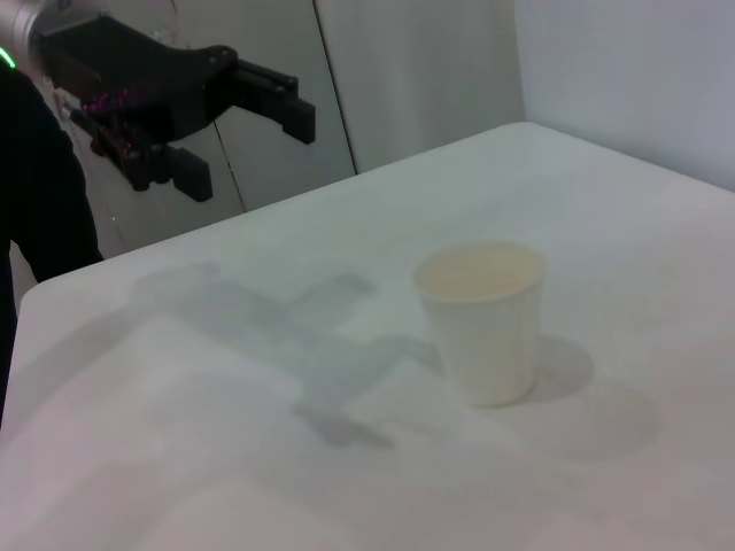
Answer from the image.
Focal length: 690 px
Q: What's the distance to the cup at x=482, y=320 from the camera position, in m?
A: 0.366 meters
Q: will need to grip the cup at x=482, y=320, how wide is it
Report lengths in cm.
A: 5.7 centimeters
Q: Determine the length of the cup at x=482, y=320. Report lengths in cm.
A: 9.5 centimeters
